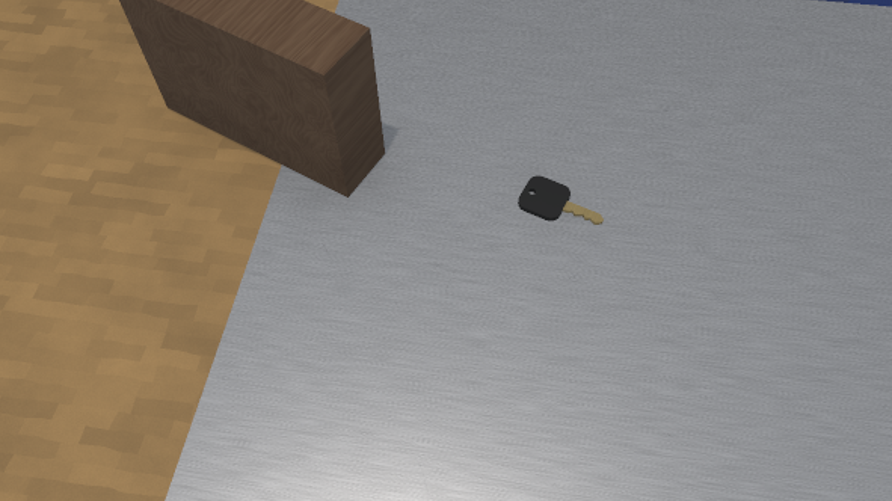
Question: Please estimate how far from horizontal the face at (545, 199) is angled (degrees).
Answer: 0 deg

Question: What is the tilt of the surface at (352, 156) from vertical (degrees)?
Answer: 0 deg

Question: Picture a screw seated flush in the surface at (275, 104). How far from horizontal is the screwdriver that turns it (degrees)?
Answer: 0 deg

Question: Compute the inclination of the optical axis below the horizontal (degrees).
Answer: 57 deg

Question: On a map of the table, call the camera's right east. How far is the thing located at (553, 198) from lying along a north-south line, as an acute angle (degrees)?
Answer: 61 deg

